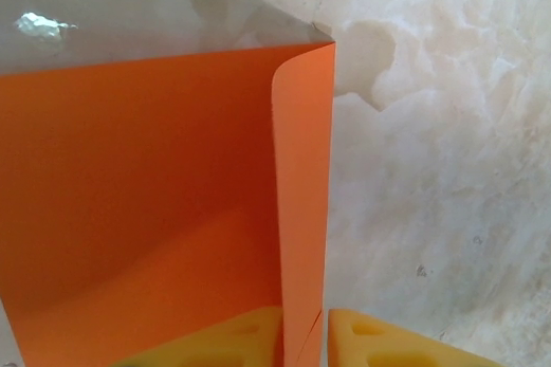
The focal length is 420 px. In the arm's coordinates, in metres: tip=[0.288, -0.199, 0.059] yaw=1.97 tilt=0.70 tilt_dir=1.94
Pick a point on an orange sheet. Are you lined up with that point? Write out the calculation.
Orange sheet: pixel (143, 214)
Where the gripper would land if it went straight down: (207, 233)
Offset right in the image ≈ -0.017 m
Offset up in the image ≈ 0.014 m
Image right, in the arm's axes = (cos(yaw), sin(yaw)) = (cos(1.97), sin(1.97)) = (-0.389, 0.921)
Image up, in the arm's axes = (-sin(yaw), cos(yaw)) = (-0.921, -0.389)
Move = offset right × image right + offset up × image up = -0.017 × (-0.389, 0.921) + 0.014 × (-0.921, -0.389) = (-0.006, -0.021) m
Goal = tip + move = (0.288, -0.199) + (-0.006, -0.021) = (0.282, -0.220) m
Distance to move = √((-0.006)² + (-0.021)²) = 0.022 m
Lined up (within 0.02 m)? 0.022 ≥ 0.02, so no
